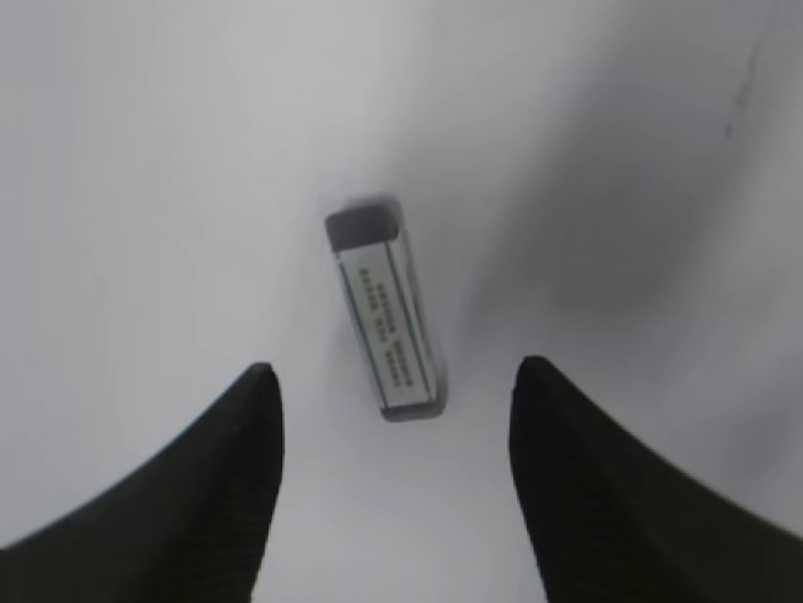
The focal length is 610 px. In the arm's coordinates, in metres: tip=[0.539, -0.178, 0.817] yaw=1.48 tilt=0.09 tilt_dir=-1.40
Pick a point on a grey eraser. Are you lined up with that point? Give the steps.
Grey eraser: at (383, 315)
Going straight down, the gripper lands at: (406, 331)
Error right in the picture ≈ -0.005 m
Error up in the picture ≈ 0.005 m
Picture right, in the arm's axes = (cos(yaw), sin(yaw)) = (cos(1.48), sin(1.48)) = (0.091, 0.996)
Picture up, in the arm's axes = (-sin(yaw), cos(yaw)) = (-0.996, 0.091)
Move = error right × picture right + error up × picture up = -0.005 × (0.091, 0.996) + 0.005 × (-0.996, 0.091) = (-0.005, -0.005) m
Target = tip + move = (0.539, -0.178) + (-0.005, -0.005) = (0.534, -0.183) m
Length of the move = √((-0.005)² + (-0.005)²) = 0.007 m
Lined up (within 0.02 m)? 0.007 < 0.02, so yes
